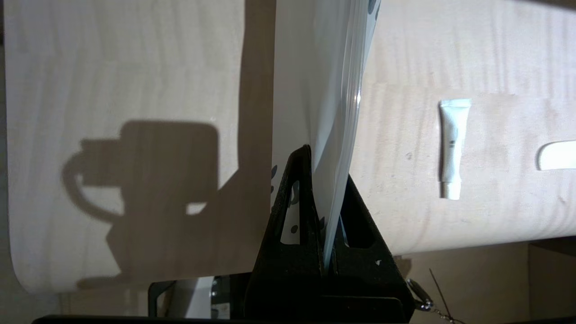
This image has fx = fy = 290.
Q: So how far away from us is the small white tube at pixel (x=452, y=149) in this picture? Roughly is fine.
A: 21 centimeters
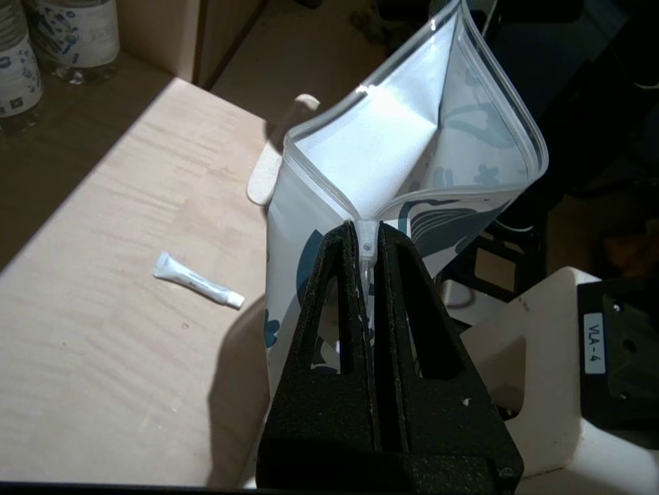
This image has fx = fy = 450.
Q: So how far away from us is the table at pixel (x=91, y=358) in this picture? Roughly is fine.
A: 30 centimeters
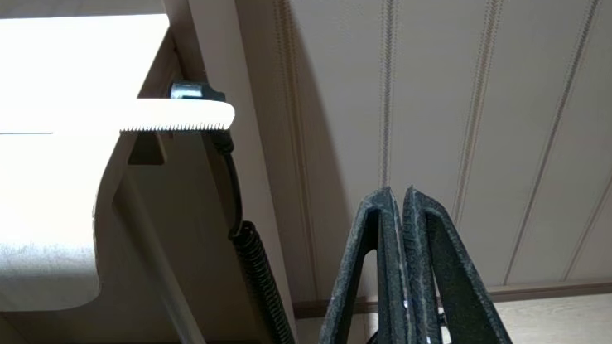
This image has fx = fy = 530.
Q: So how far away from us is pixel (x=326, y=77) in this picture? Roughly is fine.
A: 66 centimeters
